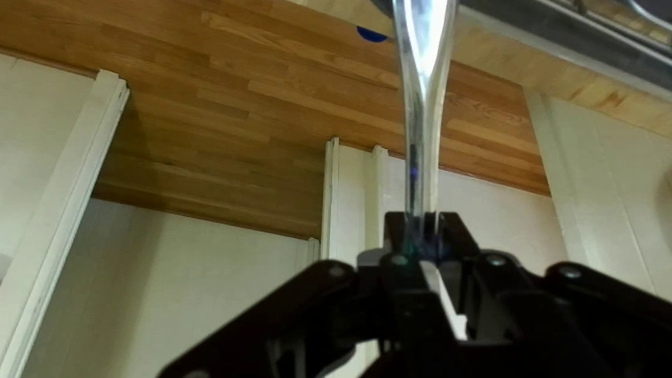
Estimate depth: the point at 519,276. Report lengths in inches. Digits only.
Answer:
4.7
Would you say the point at 616,254 or the point at 538,40 is farther from the camera?
Answer:
point at 616,254
Which of the point at 611,155 and the point at 322,177 is the camera farther from?
Answer:
point at 322,177
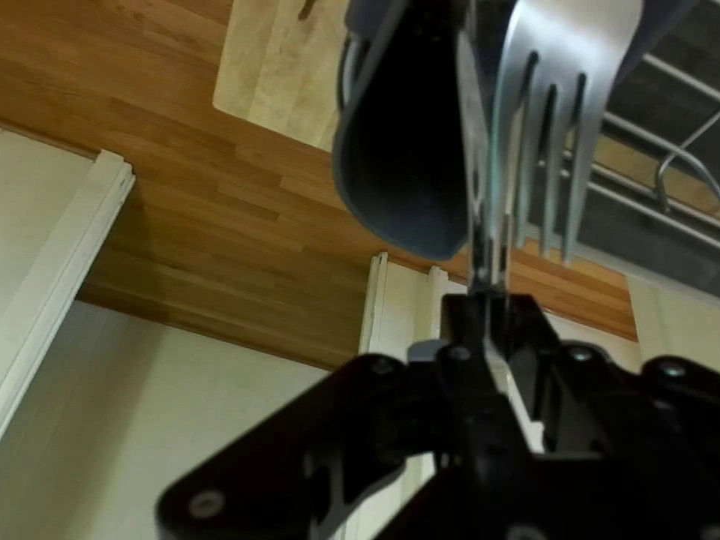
Estimate depth: the point at 166,49. Report lengths in inches. Digits only.
Answer:
56.2
Would you say the point at 147,353 or the point at 642,412 is farther from the camera?
Answer:
point at 147,353
Which of the point at 237,155 and the point at 129,424 is the camera farther from?
Answer:
point at 129,424
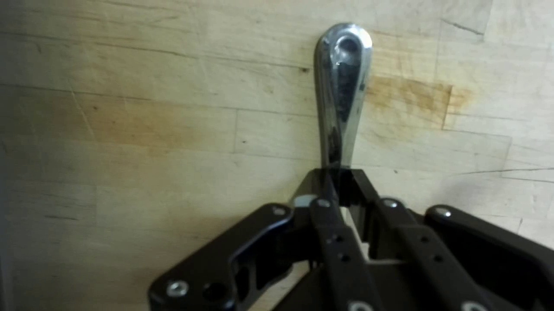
Estimate depth: the point at 317,96. Report lengths in inches. Digits only.
Answer:
6.4
Would you say the point at 172,32 or the point at 504,143 is farther from the camera?
Answer:
point at 504,143
